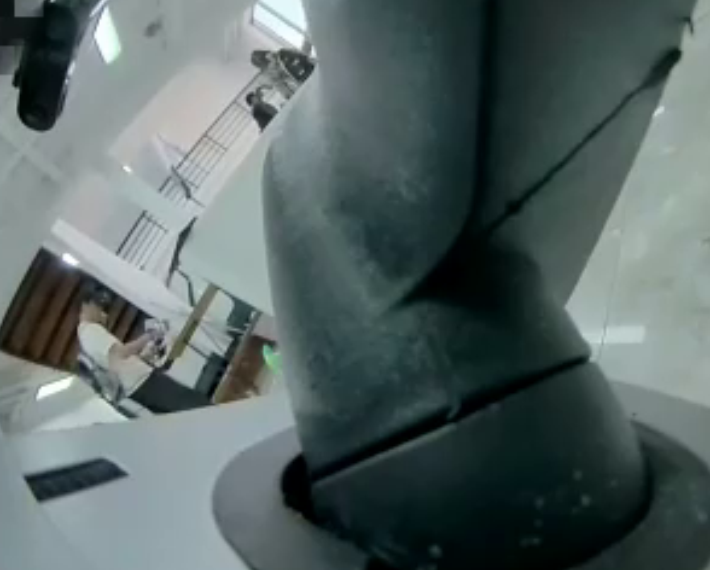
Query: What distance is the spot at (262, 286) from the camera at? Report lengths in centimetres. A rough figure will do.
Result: 97 cm
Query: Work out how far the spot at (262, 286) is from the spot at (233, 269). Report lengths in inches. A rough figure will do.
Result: 3 in
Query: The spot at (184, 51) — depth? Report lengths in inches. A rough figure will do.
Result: 149 in
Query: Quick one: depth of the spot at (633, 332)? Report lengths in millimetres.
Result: 327 mm
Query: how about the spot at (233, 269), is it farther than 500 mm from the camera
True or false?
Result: true
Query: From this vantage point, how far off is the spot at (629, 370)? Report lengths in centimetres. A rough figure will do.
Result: 32 cm
